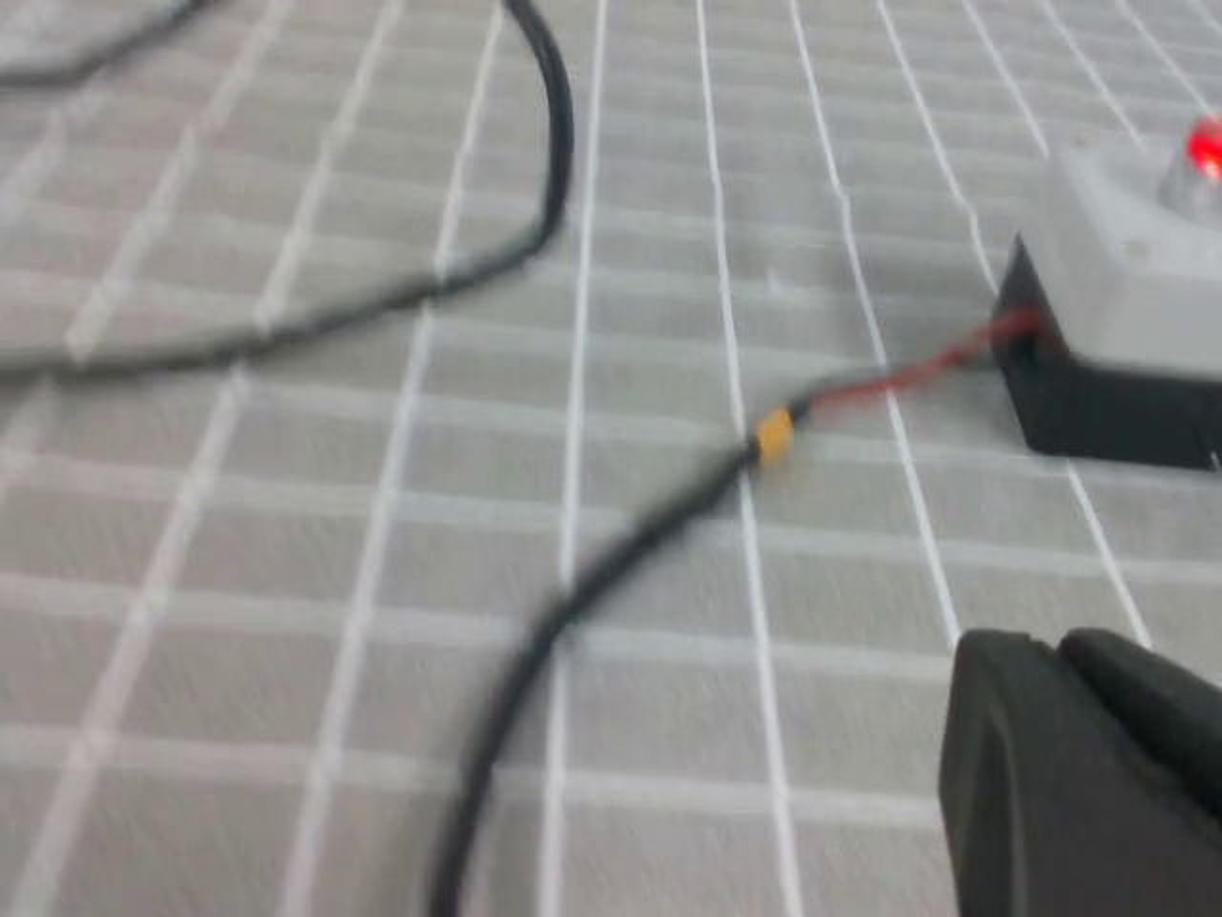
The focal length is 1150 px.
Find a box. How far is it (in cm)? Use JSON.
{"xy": [1117, 258], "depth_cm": 30.0}
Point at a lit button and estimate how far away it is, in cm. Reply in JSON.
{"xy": [1205, 149], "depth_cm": 30.8}
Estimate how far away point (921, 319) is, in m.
0.390
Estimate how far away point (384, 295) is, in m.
0.373
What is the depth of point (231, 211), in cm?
40.3
